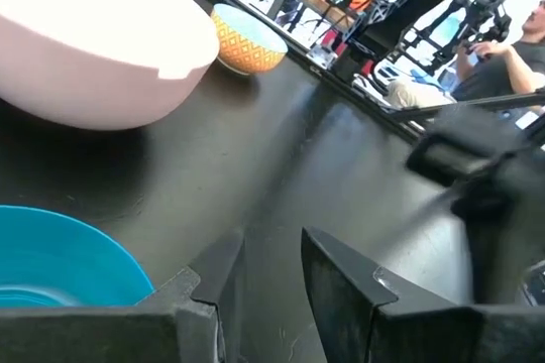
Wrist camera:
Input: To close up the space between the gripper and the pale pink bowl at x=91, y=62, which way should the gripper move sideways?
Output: left
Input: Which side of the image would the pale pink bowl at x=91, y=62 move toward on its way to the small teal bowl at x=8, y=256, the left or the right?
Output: left
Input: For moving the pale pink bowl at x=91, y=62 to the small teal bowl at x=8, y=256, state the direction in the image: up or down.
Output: down
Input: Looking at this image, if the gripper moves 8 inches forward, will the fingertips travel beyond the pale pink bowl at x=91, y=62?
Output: yes
